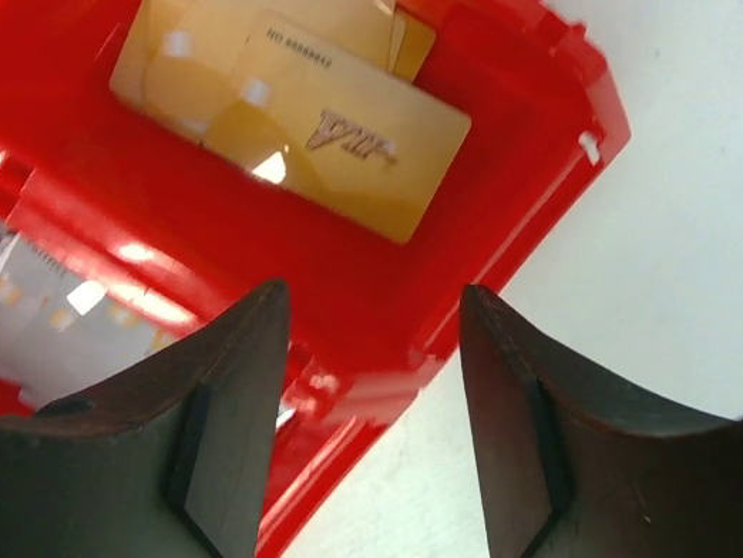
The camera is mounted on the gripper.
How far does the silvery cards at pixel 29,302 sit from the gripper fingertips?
161 mm.
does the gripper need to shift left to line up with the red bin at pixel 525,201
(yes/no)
No.
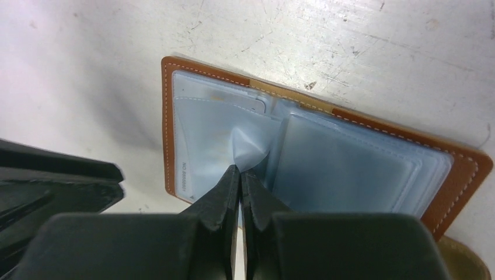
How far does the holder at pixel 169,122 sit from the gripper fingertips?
59 mm.
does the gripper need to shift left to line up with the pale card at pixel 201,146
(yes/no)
Yes.
